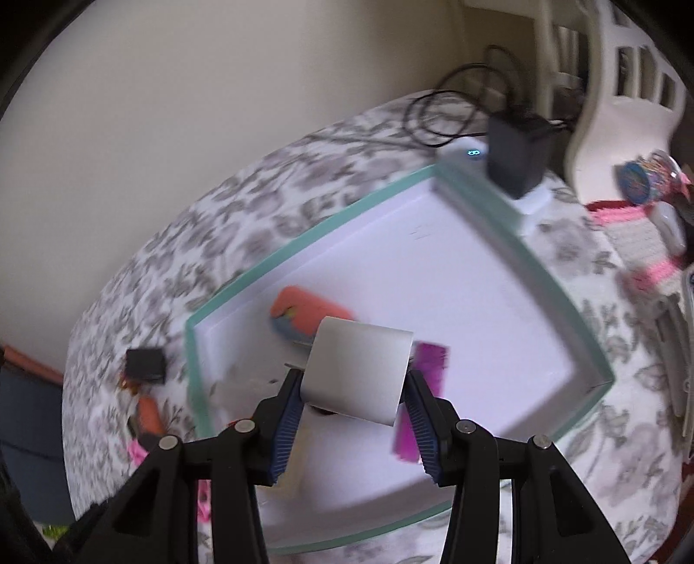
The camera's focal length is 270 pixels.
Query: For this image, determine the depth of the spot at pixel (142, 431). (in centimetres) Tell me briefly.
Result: The spot at pixel (142, 431) lies at roughly 21.7 cm from the camera.
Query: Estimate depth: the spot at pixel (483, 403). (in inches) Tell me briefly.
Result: The distance between the lens and the spot at pixel (483, 403) is 6.0 in.
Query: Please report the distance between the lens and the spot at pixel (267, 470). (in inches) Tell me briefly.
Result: From the lens, the spot at pixel (267, 470) is about 2.5 in away.
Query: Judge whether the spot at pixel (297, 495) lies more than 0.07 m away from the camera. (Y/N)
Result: Y
